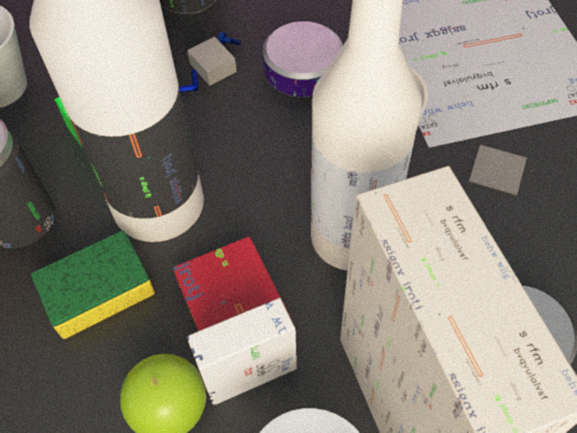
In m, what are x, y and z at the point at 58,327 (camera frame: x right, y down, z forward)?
(-0.191, 0.092, 0.565)

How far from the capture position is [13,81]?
0.71 meters

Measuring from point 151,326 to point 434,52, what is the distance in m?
0.43

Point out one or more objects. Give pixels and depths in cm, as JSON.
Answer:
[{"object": "box", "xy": [245, 350], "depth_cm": 48.8}, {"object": "block", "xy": [212, 60], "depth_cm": 73.1}]

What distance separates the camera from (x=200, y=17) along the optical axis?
0.80m

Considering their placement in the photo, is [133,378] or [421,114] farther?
[421,114]

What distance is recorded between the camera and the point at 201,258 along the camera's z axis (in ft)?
1.94

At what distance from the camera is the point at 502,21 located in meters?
0.78

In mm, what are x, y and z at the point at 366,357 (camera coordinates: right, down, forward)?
(57, 104, 500)

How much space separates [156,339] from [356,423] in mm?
182

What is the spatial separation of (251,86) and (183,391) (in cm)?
36.0

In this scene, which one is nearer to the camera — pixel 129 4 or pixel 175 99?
pixel 129 4

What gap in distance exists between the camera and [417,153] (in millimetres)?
683

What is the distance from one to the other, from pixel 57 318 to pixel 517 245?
0.41 meters

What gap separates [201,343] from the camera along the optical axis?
0.49 metres

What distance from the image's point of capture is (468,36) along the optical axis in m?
0.77

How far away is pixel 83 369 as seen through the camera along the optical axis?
0.57 metres

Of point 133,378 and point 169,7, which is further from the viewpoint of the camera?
point 169,7
